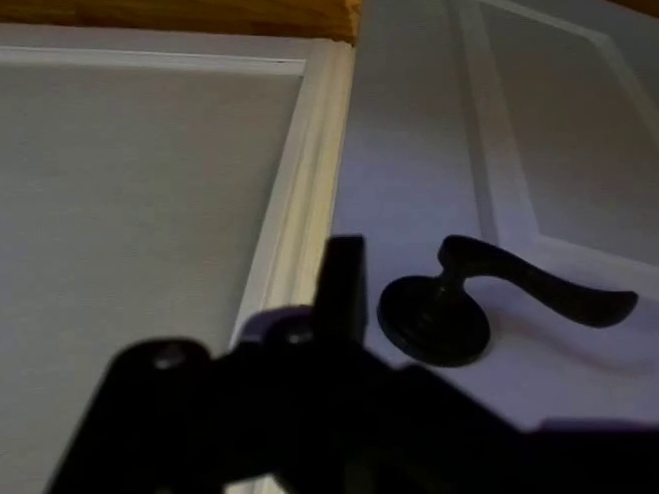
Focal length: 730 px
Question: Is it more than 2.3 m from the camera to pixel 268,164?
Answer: No.

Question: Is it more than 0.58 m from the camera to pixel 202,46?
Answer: Yes.

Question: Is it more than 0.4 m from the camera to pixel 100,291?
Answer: Yes.

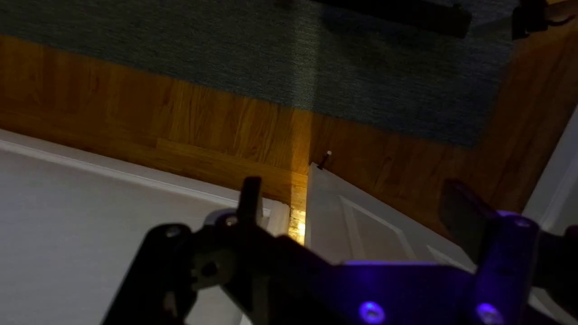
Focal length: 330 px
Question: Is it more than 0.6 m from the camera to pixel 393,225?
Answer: Yes.

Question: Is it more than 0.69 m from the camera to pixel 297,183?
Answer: Yes.

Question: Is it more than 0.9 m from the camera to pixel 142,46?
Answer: Yes.

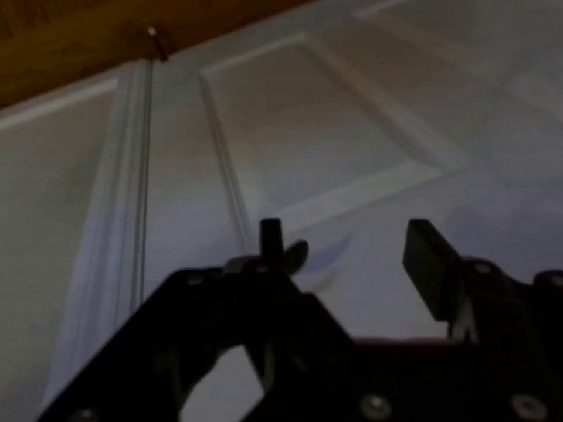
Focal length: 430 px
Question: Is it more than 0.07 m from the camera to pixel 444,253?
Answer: Yes.

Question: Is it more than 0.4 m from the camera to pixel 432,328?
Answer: No.

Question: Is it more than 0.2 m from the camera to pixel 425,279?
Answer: No.

